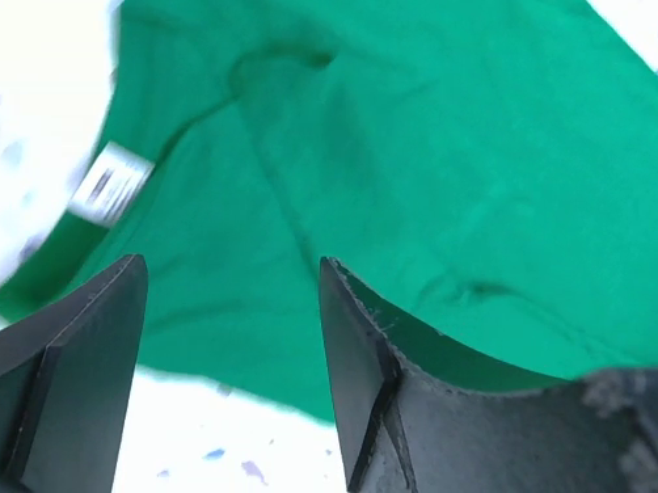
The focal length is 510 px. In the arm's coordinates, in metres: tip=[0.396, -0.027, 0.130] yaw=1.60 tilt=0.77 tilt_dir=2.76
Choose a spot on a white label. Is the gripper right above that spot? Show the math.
White label: at (106, 182)
Spot straight below the gripper: (153, 199)
Error right in the image ~ -0.023 m
Error up in the image ~ 0.010 m
Image right, in the arm's axes = (cos(yaw), sin(yaw)) = (cos(1.60), sin(1.60)) = (-0.029, 1.000)
Image up, in the arm's axes = (-sin(yaw), cos(yaw)) = (-1.000, -0.029)
Move = error right * image right + error up * image up = -0.023 * (-0.029, 1.000) + 0.010 * (-1.000, -0.029) = (-0.009, -0.023) m
Target = tip + move = (0.396, -0.027) + (-0.009, -0.023) = (0.387, -0.050) m
Distance to move = sqrt((-0.009)**2 + (-0.023)**2) = 0.025 m
Lined up (within 0.02 m)? 0.025 >= 0.02, so no
